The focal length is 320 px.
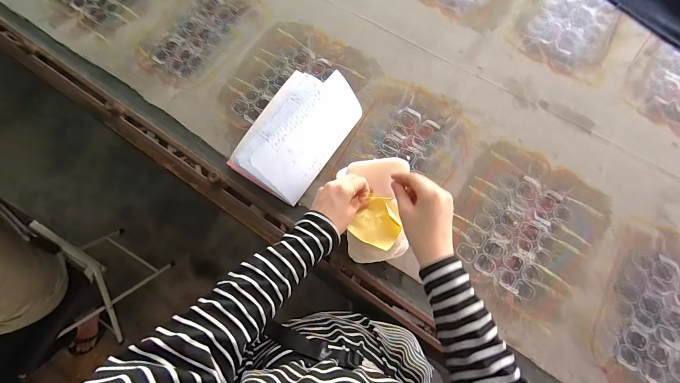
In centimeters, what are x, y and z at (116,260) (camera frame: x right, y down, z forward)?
(-99.3, 30.5, 140.7)

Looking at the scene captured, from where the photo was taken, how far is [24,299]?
0.83 metres

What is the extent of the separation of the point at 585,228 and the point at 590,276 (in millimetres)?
96

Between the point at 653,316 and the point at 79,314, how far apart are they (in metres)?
1.51

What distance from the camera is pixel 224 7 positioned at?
31.94 inches

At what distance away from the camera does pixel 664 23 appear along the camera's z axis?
0.80 meters

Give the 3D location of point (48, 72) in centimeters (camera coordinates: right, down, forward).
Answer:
(-68.9, -28.1, 75.1)

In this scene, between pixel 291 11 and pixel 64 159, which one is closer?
pixel 291 11

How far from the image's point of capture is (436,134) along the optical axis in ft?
2.36

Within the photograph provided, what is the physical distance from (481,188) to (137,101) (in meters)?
0.80

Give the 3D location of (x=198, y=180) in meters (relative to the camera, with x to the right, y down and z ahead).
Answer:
(-0.313, -0.025, 0.703)

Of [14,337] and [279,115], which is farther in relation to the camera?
[14,337]

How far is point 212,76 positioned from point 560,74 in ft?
2.72

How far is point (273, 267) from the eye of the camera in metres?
0.40

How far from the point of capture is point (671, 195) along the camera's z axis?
66.7 cm

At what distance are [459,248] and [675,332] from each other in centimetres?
42.2

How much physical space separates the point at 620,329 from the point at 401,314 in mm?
421

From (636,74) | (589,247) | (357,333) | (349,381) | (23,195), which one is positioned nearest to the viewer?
(349,381)

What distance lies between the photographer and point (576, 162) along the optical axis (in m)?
0.71

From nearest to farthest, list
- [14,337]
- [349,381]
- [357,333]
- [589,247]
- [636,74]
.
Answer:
[349,381] < [357,333] < [589,247] < [636,74] < [14,337]

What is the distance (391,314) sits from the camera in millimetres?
594

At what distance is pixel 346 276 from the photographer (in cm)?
62.7

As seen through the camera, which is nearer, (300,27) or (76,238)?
(300,27)
